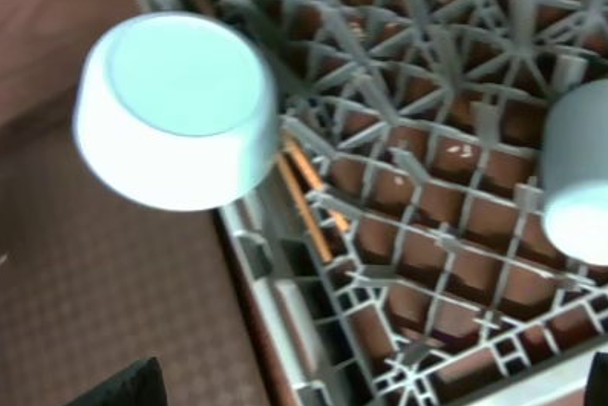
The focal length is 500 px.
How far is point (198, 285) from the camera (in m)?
0.409
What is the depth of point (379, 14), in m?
0.378
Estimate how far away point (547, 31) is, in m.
0.344
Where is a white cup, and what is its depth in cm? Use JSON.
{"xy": [178, 94], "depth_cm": 26.2}
